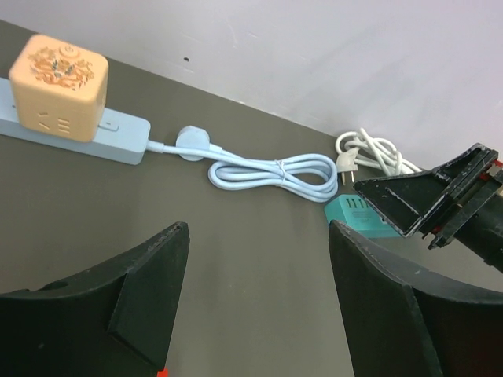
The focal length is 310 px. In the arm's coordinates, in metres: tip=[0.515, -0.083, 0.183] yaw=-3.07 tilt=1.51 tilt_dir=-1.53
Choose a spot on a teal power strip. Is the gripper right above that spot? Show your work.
Teal power strip: at (350, 210)
Where the gripper would land: (177, 308)
Error right in the picture ≈ 0.185 m
Error up in the picture ≈ 0.132 m
Picture right, in the arm's axes = (cos(yaw), sin(yaw)) = (cos(-3.07), sin(-3.07)) = (-0.997, -0.072)
Picture up, in the arm's axes = (-sin(yaw), cos(yaw)) = (0.072, -0.997)
Move = error right × picture right + error up × picture up = 0.185 × (-0.997, -0.072) + 0.132 × (0.072, -0.997) = (-0.175, -0.145) m
Target = tip + move = (0.515, -0.083) + (-0.175, -0.145) = (0.340, -0.228) m
Length of the move = √((-0.175)² + (-0.145)²) = 0.227 m
Lined up (within 0.02 m)? 0.227 ≥ 0.02, so no
